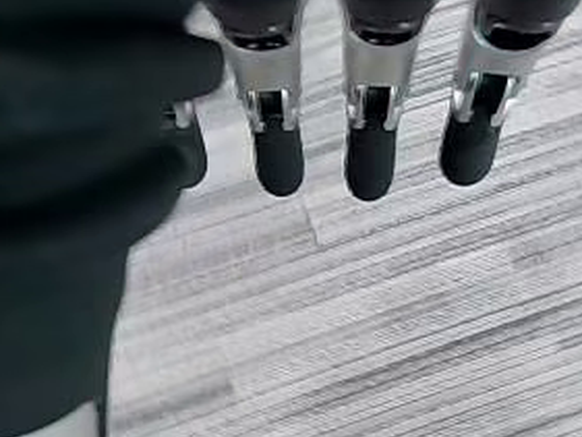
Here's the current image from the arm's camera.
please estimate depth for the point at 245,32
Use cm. Estimated at 13.3 centimetres.
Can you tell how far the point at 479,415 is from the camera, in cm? It's roughly 60.0 centimetres from the lens.
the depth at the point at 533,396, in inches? Somewhere near 23.8 inches.
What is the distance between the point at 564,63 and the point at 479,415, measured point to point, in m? Straight line: 0.424 metres.
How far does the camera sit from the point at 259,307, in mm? 665 millimetres or so.
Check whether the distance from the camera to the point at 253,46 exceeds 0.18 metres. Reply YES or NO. NO
